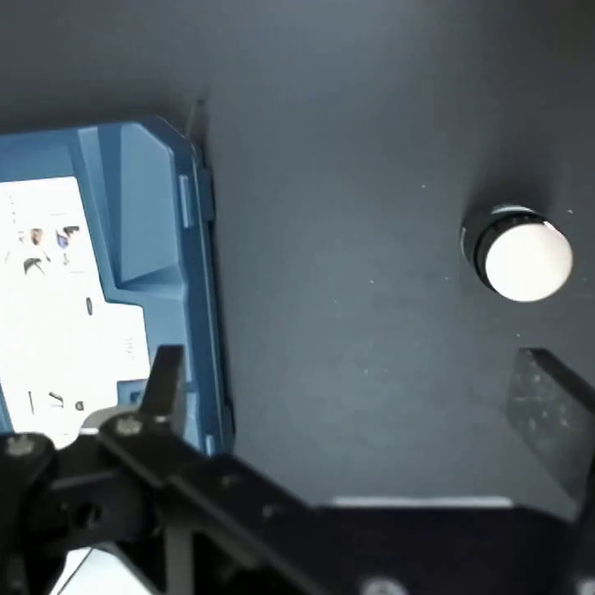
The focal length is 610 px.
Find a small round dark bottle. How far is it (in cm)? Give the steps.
Location: (519, 254)
Edge pixels: (484, 284), (545, 217)
Span in the image = sqrt((545 - 484)**2 + (284 - 217)**2) = 91 px
Real span ~ 6.0 cm
Distance from the camera = focal length * real span / span in the image = 610 * 6.0 / 91 = 40.2 cm
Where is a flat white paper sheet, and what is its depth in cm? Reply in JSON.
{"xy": [54, 306], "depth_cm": 53.8}
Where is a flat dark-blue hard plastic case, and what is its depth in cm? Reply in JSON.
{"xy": [131, 247], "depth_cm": 50.4}
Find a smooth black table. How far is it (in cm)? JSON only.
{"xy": [334, 206], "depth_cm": 55.0}
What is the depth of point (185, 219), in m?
0.499
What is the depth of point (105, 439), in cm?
11.2
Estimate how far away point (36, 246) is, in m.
0.526
